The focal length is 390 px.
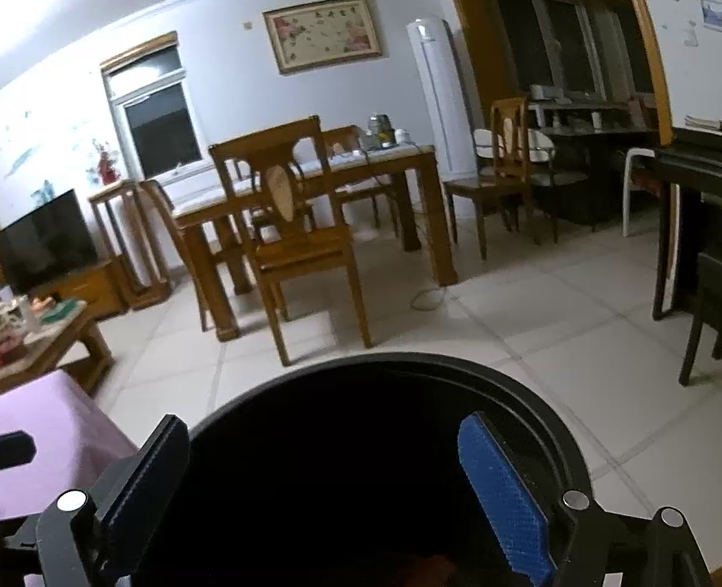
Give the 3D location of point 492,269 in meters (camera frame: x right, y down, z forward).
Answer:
(0.814, -0.157, 2.319)

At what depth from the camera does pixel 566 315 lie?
66.13 inches

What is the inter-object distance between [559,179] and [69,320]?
325.1cm

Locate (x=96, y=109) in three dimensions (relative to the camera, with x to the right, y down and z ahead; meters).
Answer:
(-2.492, -1.875, 2.819)

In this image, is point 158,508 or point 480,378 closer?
point 158,508

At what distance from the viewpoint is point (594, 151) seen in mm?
2530

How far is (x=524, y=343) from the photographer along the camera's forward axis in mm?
1559

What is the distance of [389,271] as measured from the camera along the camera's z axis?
2.597 meters

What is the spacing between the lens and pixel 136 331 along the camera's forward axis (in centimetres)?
258.0

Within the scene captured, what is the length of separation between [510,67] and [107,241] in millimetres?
4305

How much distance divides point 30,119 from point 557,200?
498.6cm

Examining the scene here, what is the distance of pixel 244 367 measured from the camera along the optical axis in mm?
1830

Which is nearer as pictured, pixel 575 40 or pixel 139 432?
pixel 139 432

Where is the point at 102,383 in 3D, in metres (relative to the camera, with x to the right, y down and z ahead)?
(-1.554, 0.526, 1.932)

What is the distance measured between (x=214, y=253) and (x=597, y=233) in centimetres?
267.2

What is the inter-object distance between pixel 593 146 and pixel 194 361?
3.293 metres

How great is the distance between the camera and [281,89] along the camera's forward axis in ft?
10.538

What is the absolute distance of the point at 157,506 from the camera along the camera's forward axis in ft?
0.236

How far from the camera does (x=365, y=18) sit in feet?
10.086

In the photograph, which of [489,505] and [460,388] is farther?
[460,388]

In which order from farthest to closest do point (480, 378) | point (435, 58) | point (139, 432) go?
point (435, 58) > point (139, 432) > point (480, 378)

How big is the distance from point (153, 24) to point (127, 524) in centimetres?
417.5

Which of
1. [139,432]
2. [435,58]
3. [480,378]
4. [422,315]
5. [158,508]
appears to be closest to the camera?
[158,508]
